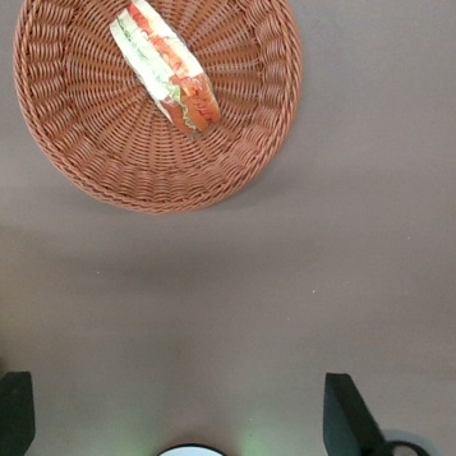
- Pushing the basket at (x=68, y=128) from its right side in the image, would it travel toward the middle or the edge of the photo?
- The edge.
- Is the claim 'the basket at (x=68, y=128) is not on the right side of the photo' correct?
- Yes.
